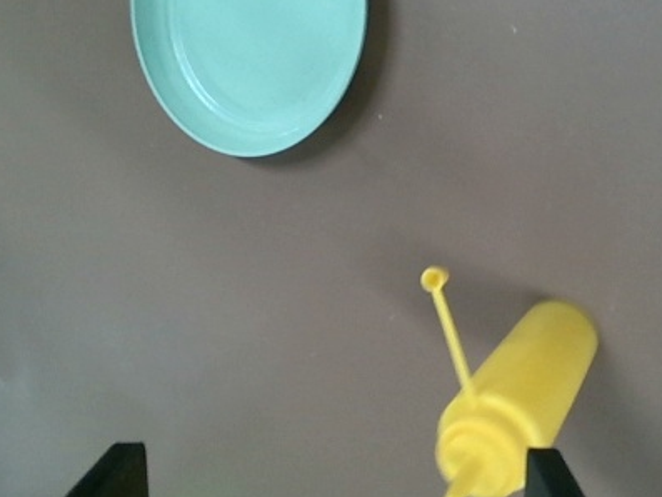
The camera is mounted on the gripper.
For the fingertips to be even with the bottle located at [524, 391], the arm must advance 12 cm.
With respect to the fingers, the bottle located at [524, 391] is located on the right.
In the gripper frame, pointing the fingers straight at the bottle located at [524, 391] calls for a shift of 7 cm to the right and 3 cm down.
